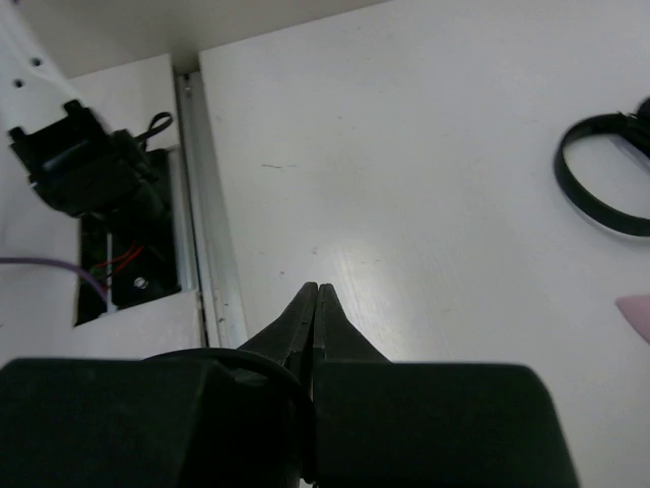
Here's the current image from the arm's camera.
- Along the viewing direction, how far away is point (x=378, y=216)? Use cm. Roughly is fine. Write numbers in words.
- forty-three centimetres
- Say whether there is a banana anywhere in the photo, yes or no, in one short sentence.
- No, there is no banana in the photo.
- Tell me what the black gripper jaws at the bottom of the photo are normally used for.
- They are normally used for grasping and holding objects.
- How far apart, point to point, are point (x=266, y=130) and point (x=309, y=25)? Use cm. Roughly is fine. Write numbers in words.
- twenty-two centimetres
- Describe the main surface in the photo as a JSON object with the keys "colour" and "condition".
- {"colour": "white", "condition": "scuffed and marked"}
